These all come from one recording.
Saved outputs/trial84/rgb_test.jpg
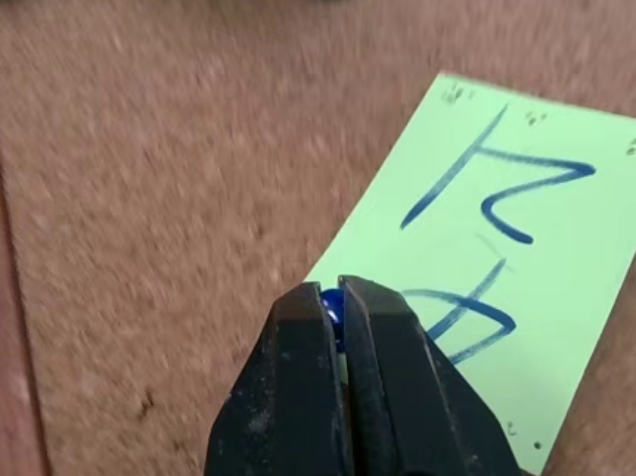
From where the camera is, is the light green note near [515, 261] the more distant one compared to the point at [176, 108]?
No.
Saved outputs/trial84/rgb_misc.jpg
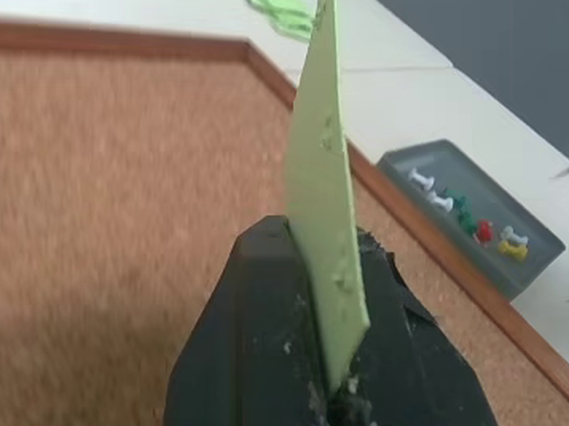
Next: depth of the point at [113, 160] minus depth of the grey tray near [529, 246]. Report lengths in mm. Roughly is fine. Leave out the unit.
-161
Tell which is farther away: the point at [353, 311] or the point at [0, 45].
point at [0, 45]
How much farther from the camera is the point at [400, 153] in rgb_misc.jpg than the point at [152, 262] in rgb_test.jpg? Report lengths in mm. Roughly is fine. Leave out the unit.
211
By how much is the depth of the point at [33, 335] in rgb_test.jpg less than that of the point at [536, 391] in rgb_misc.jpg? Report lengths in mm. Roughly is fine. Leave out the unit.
121
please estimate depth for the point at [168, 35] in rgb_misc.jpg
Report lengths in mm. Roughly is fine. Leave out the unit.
272
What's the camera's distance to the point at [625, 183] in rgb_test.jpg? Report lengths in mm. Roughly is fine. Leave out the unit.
122
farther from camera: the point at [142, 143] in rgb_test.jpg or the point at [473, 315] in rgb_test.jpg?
point at [142, 143] in rgb_test.jpg
